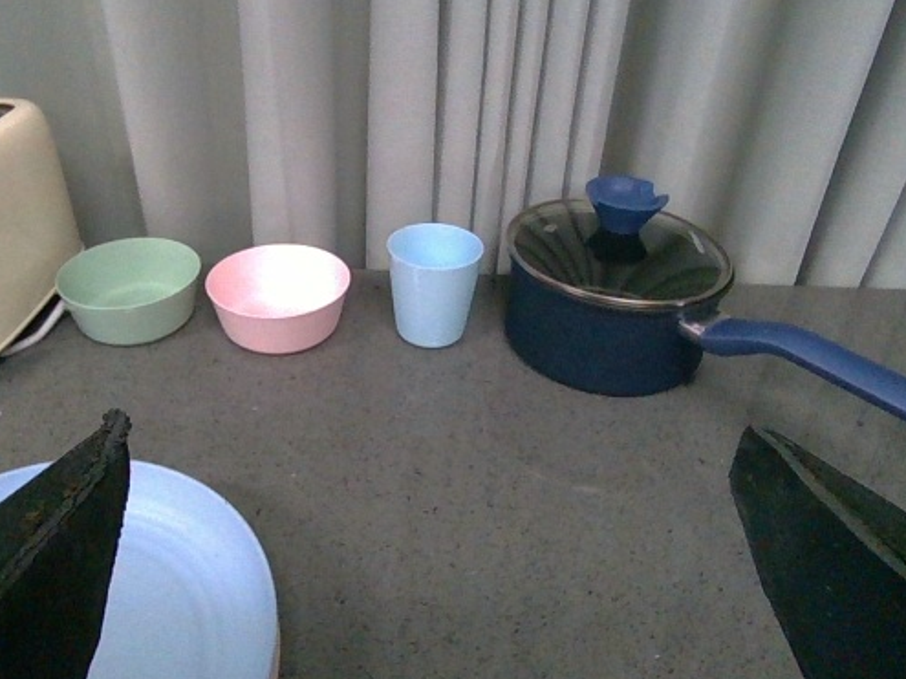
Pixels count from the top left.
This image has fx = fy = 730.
Operator: Looking at the gripper, is the light blue plate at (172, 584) off to its left or its right?
Robot: left
Operator: To center the gripper on the dark blue saucepan, go left or right?
Robot: right
Operator: Relative to the claw's center line in the wrist camera, how far up or down is the light blue plate?
Robot: down: 0.255 m
Operator: Teleop check — nudging the hand 0.37 m forward, would it still be short of the light blue plate? (yes/no)
Robot: no
